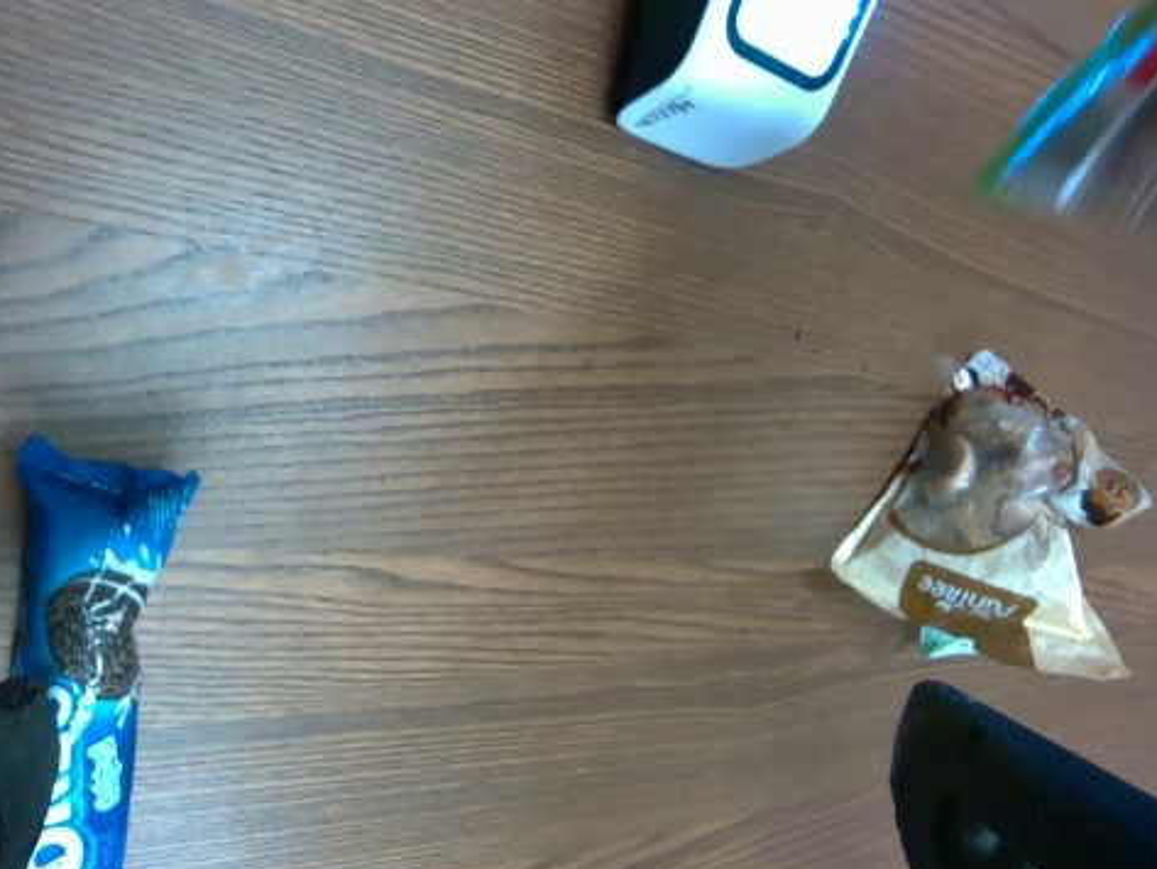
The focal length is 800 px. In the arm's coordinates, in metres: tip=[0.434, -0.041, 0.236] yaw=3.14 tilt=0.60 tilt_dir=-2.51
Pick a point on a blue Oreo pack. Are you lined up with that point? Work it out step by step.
Blue Oreo pack: at (103, 505)
Going straight down, the gripper lands at: (162, 472)
Gap right in the image ≈ -0.021 m
Gap up in the image ≈ -0.009 m
Image right, in the arm's axes = (cos(yaw), sin(yaw)) = (cos(3.14), sin(3.14)) = (-1.000, 0.002)
Image up, in the arm's axes = (-sin(yaw), cos(yaw)) = (-0.002, -1.000)
Move = gap right × image right + gap up × image up = -0.021 × (-1.000, 0.002) + (-0.009) × (-0.002, -1.000) = (0.021, 0.009) m
New position = tip + move = (0.434, -0.041) + (0.021, 0.009) = (0.455, -0.032) m
Distance to move = √(0.021² + 0.009²) = 0.023 m
Lined up (within 0.02 m)? 0.023 ≥ 0.02, so no
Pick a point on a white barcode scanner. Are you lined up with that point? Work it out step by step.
White barcode scanner: at (735, 62)
Going straight down, the gripper lands at: (162, 472)
Gap right in the image ≈ 0.231 m
Gap up in the image ≈ 0.169 m
Image right, in the arm's axes = (cos(yaw), sin(yaw)) = (cos(3.14), sin(3.14)) = (-1.000, 0.002)
Image up, in the arm's axes = (-sin(yaw), cos(yaw)) = (-0.002, -1.000)
Move = gap right × image right + gap up × image up = 0.231 × (-1.000, 0.002) + 0.169 × (-0.002, -1.000) = (-0.231, -0.169) m
New position = tip + move = (0.434, -0.041) + (-0.231, -0.169) = (0.203, -0.210) m
Distance to move = √((-0.231)² + (-0.169)²) = 0.286 m
Lined up (within 0.02 m)? 0.286 ≥ 0.02, so no
